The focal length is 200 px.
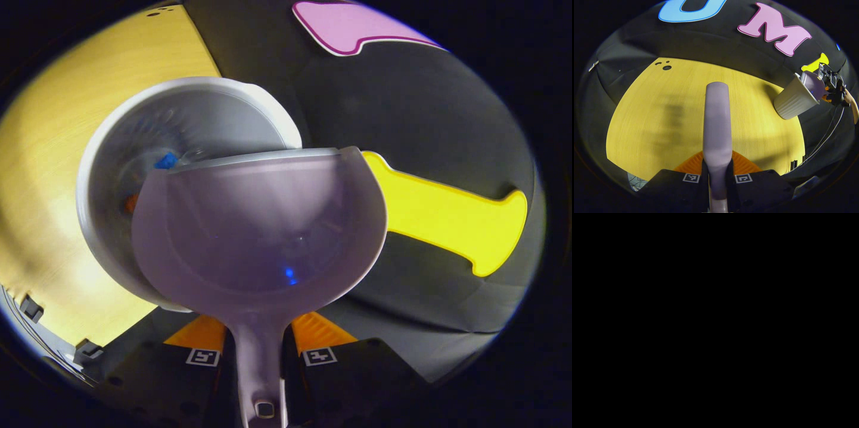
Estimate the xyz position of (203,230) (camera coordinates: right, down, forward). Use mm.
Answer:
(-72, 16, 157)

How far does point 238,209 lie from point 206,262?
0.060 meters

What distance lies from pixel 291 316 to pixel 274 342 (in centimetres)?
2.3

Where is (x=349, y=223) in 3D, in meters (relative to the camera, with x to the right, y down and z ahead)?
(0.056, 0.009, 0.160)

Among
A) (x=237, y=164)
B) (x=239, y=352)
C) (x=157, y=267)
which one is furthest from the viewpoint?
(x=237, y=164)

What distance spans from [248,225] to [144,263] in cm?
9.4

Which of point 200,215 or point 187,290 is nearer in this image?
point 187,290

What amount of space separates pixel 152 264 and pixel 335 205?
16.4 centimetres

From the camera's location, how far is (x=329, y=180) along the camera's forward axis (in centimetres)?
17.0

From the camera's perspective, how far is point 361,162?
0.516 feet

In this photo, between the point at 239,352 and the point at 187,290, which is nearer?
the point at 239,352

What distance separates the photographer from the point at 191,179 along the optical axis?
0.157 m

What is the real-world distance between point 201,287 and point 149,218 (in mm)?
82

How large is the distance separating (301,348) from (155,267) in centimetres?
11.9

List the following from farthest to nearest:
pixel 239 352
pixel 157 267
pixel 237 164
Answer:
pixel 237 164
pixel 157 267
pixel 239 352

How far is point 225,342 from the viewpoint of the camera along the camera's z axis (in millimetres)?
74

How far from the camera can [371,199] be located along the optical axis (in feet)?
0.484

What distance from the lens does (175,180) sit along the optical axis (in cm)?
15.6

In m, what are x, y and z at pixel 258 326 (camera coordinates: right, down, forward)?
(-0.014, 0.078, 0.095)

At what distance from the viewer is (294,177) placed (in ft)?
0.545

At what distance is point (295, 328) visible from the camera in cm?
9.3

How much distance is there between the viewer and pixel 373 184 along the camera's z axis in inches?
5.76

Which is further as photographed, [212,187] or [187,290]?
[212,187]
